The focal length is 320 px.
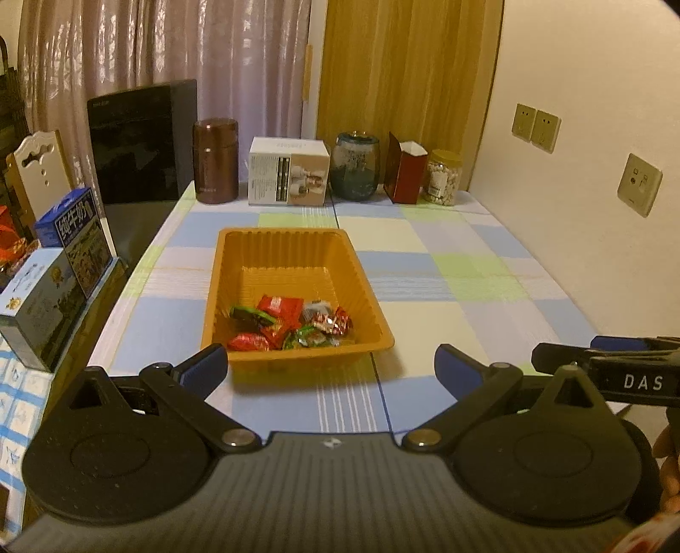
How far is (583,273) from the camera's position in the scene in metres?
0.509

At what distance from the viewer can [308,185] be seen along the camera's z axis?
0.725 meters

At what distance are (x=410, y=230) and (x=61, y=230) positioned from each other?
0.923 m

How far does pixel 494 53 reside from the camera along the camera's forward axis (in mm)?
687

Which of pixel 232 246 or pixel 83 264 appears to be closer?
pixel 232 246

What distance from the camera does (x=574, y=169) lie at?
1.682 feet

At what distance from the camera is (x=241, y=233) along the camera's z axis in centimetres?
51.1

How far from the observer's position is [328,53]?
677 millimetres

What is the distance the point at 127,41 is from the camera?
3.524 ft

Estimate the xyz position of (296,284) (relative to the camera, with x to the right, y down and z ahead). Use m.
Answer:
(-0.057, 0.025, 0.520)

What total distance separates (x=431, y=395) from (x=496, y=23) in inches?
38.92

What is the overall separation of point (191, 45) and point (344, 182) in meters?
1.282

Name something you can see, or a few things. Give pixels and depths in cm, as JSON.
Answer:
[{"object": "checked desk", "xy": [446, 272], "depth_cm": 58.2}, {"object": "ribbed orange plastic tray", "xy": [281, 251], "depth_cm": 53.9}]

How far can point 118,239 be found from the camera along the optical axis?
0.971 metres

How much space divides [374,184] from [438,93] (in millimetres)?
341

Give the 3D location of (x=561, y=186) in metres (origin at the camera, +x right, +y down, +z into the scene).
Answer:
(0.520, -0.185, 0.562)

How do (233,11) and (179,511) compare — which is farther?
(233,11)

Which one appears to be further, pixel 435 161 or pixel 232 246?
pixel 435 161
